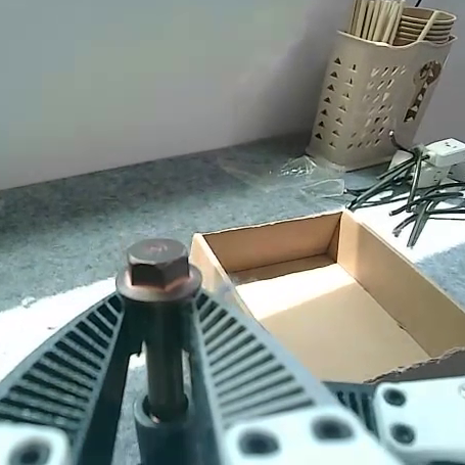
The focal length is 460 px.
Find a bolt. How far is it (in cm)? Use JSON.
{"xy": [157, 266], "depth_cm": 9.8}
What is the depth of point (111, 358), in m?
0.100
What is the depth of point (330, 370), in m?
0.329
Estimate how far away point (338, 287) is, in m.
0.402
